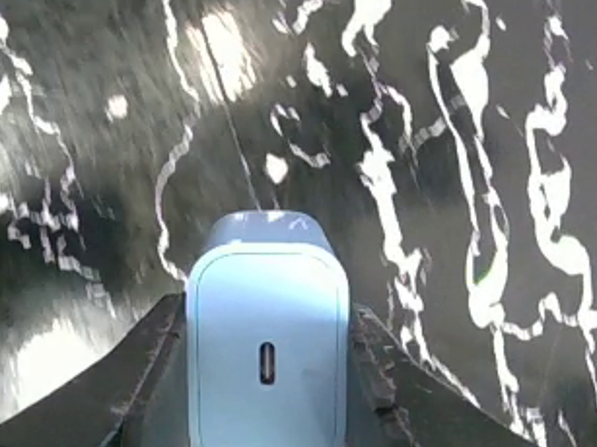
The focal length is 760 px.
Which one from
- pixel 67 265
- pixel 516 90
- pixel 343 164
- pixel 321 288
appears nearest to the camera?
pixel 321 288

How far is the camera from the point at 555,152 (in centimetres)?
28.0

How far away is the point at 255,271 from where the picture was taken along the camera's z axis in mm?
128

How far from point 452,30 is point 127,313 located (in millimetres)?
135

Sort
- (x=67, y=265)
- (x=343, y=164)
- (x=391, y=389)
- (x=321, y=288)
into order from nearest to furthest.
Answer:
(x=391, y=389)
(x=321, y=288)
(x=67, y=265)
(x=343, y=164)

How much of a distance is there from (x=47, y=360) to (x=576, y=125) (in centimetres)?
20.6

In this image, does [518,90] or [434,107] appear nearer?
[434,107]

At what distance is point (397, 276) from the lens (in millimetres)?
245

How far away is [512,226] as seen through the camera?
272 millimetres

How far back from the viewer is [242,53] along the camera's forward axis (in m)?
0.202

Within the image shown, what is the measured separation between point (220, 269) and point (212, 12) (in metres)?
0.093

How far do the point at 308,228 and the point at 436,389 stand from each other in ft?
0.172

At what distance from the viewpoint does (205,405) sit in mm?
131

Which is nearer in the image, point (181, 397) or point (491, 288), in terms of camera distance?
point (181, 397)

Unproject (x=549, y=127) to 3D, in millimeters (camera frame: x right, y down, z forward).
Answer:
(91, -35, 276)

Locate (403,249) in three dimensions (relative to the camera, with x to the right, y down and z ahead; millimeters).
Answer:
(34, 8, 245)

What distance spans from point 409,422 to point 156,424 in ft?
0.101

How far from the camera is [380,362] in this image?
0.365 ft

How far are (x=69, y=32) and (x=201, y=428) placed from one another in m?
0.099

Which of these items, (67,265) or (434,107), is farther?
(434,107)

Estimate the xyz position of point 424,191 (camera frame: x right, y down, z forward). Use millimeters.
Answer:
(41, -10, 246)

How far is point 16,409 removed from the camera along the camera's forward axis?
0.595ft

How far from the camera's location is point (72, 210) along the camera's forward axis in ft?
0.599
